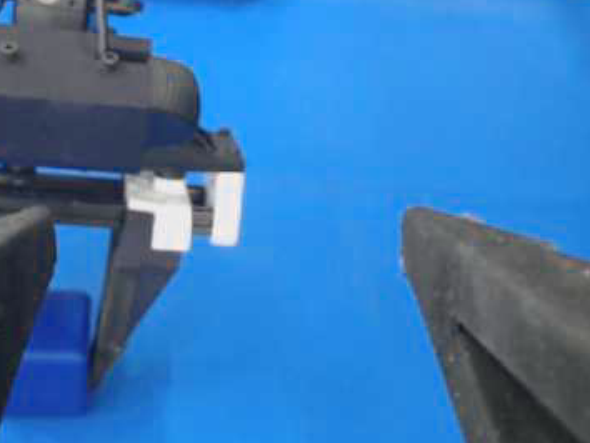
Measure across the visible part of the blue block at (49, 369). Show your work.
Physical size ≈ 5.2 cm
Opposite edges: (47, 416), (54, 291)
Size in pixels = √((54 − 47)² + (416 − 291)²) = 125 px
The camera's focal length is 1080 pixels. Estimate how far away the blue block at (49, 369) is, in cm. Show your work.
Distance = focal length × physical size ÷ size in pixels = 1080 × 5.2 ÷ 125 = 44.9 cm
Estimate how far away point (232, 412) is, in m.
0.464
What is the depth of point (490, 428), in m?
0.125
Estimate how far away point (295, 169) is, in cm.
59.6
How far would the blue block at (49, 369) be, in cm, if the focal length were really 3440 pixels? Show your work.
Distance = focal length × physical size ÷ size in pixels = 3440 × 5.2 ÷ 125 = 143.1 cm
